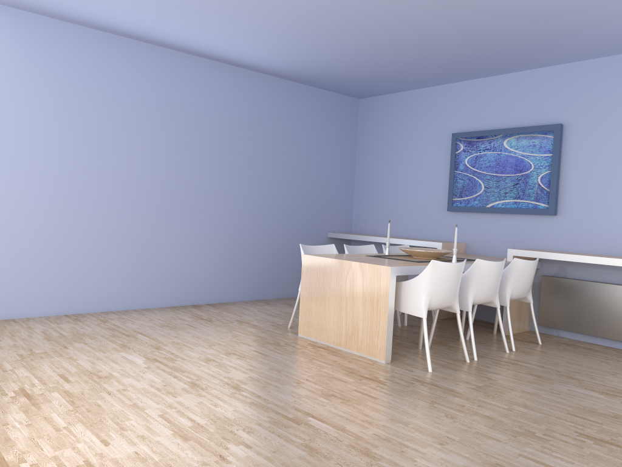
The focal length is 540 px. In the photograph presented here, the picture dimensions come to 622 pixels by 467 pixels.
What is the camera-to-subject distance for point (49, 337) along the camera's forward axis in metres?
4.21

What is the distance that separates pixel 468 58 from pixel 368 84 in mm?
1519

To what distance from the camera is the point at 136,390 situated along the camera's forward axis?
3.12 metres

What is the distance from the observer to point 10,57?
4636 mm

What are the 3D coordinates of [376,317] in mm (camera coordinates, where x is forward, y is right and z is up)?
(4039, 494, -626)

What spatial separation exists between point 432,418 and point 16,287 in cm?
380

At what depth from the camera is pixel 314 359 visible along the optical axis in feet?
13.1

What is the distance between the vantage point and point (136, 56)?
5360 millimetres

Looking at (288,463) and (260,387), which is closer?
(288,463)

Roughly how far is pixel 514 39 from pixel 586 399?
10.0 ft

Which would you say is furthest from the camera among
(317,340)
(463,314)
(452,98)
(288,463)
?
(452,98)

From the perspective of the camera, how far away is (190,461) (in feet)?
7.47

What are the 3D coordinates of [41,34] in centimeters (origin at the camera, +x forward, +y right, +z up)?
(478, -240, 176)

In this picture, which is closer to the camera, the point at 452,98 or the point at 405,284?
the point at 405,284

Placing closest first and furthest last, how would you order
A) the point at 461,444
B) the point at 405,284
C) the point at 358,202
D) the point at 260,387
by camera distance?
the point at 461,444
the point at 260,387
the point at 405,284
the point at 358,202

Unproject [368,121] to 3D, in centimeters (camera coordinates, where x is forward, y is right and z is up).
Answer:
(732, 78, 152)

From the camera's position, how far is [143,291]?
5.56 m

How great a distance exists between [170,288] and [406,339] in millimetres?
2565

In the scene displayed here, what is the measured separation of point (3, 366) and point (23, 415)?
0.92 meters

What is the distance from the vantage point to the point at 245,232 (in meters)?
6.34

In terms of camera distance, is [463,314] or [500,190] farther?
[500,190]

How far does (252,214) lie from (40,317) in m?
2.52

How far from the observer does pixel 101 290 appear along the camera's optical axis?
527cm
